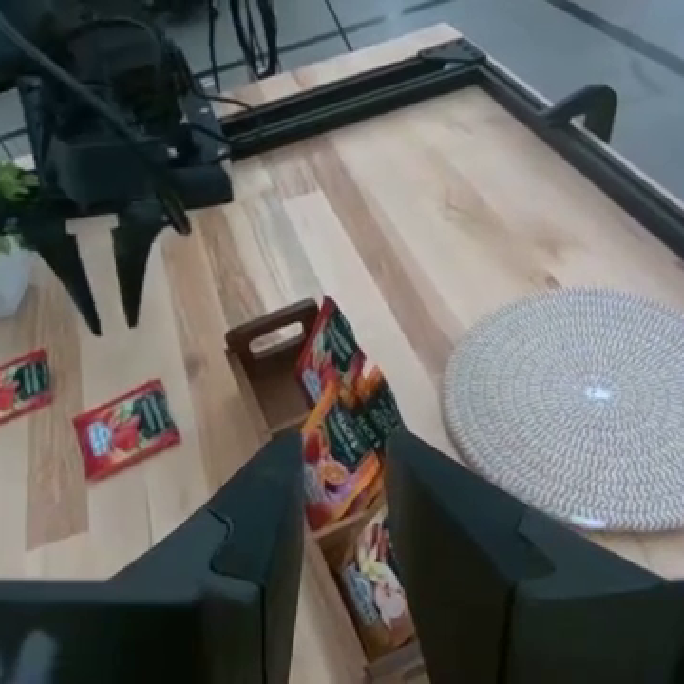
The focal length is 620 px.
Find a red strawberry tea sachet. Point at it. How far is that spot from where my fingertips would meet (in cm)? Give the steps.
Where the fingertips would meet: pixel (345, 451), depth ≈ 10.9 cm
Red strawberry tea sachet: pixel (124, 430), depth ≈ 47.4 cm
Forward = object depth − fingertip depth = 47.4 − 10.9 = 36.5 cm
Right of the fingertips ≈ -13.4 cm
Down from the fingertips ≈ 4.6 cm
Straight-line distance = √(forward² + right² + down²) = √(36.5² + (-13.4)² + 4.6²) = 39.2 cm
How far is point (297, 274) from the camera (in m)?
0.56
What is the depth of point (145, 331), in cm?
54.6
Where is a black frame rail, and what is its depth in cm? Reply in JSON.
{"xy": [449, 67], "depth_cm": 71.9}
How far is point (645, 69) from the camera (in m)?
2.22
